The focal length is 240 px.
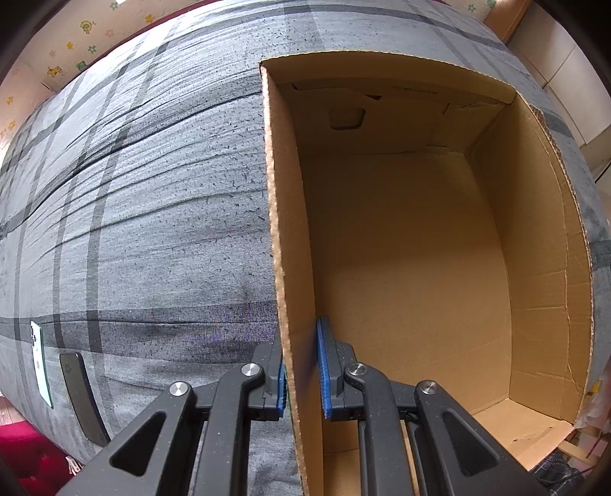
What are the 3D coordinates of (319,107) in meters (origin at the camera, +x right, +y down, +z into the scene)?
(0.013, -0.115, 0.145)

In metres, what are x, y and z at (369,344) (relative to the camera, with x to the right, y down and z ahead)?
(0.055, 0.065, 0.176)

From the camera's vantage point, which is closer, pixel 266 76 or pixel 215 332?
pixel 266 76

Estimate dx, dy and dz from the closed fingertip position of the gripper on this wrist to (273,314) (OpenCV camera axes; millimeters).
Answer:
(-23, 7, 58)

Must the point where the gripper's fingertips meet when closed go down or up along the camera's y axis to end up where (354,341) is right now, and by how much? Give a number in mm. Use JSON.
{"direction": "down", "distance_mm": 28}

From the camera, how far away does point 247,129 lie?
0.730 feet

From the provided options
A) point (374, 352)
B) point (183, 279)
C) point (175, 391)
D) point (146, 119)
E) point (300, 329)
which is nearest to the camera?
point (175, 391)

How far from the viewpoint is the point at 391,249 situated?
0.613 feet

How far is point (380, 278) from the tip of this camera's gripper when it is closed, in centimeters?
8.7

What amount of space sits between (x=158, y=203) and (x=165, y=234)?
0.135 feet

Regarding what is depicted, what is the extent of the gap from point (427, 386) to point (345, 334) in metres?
0.115

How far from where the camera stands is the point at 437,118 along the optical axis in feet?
0.488

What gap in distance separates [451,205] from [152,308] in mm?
313

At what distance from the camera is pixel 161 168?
228mm

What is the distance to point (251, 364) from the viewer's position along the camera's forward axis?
0.081 meters

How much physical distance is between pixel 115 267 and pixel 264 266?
0.608 ft

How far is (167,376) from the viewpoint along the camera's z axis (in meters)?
0.185

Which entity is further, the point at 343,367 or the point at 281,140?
the point at 281,140

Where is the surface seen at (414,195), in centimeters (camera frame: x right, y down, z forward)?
(10.5, -6.3, 19.3)

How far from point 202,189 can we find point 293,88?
13.9 centimetres

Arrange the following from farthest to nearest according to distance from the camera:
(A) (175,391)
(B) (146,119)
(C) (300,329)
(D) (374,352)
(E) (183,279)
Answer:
(B) (146,119) > (E) (183,279) > (D) (374,352) > (C) (300,329) > (A) (175,391)

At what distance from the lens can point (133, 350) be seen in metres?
0.192

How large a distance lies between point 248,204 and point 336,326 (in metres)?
0.132

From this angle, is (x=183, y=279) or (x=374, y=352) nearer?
(x=374, y=352)

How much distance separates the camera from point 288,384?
76 millimetres

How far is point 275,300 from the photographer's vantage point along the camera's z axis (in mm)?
191

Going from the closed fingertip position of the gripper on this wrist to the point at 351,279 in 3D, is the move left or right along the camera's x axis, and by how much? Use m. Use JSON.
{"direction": "right", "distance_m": 0.041}
